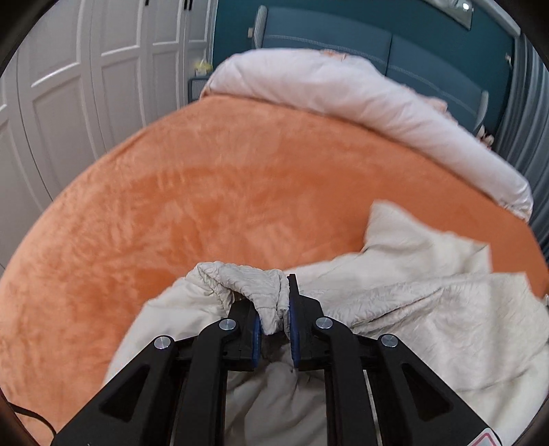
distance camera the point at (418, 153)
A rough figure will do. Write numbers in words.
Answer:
Five hundred eighty-one millimetres
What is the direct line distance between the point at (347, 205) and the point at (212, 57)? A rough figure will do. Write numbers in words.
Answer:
One thousand nine hundred forty millimetres
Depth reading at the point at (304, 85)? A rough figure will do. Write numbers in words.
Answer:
Five hundred eighty-six millimetres
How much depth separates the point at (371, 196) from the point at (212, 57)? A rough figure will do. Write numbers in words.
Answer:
One thousand twelve millimetres
